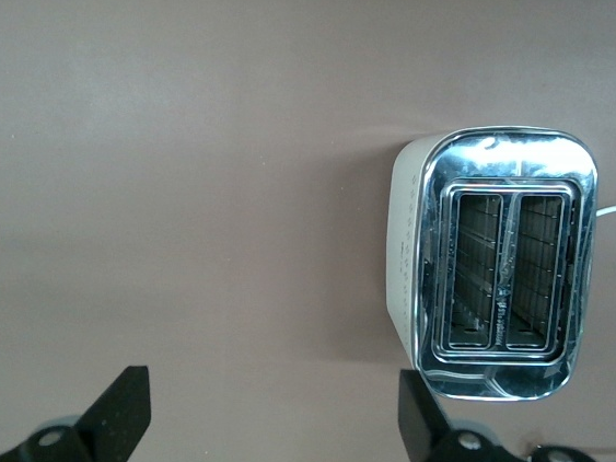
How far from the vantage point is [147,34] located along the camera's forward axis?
1.686 ft

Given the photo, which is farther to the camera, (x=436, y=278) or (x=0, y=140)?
(x=0, y=140)

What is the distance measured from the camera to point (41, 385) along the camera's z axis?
1.924 ft

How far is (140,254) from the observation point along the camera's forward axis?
21.90 inches

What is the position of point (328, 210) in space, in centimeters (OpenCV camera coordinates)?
(2.7, -2.6, 54.2)

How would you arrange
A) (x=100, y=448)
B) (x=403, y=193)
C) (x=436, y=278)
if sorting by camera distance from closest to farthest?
(x=100, y=448) → (x=436, y=278) → (x=403, y=193)

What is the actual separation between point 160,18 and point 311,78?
199 mm

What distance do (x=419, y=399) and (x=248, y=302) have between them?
45.4cm

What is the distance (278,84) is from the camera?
0.520 metres

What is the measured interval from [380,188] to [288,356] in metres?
0.255

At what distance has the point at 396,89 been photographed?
517 mm

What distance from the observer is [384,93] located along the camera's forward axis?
20.42 inches

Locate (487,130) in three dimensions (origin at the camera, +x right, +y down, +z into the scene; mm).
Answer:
(151, -84, 355)

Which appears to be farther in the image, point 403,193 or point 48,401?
point 48,401

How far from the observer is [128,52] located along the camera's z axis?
518mm

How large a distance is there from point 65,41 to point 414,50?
17.02 inches

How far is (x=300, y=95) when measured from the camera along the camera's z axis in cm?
52.1
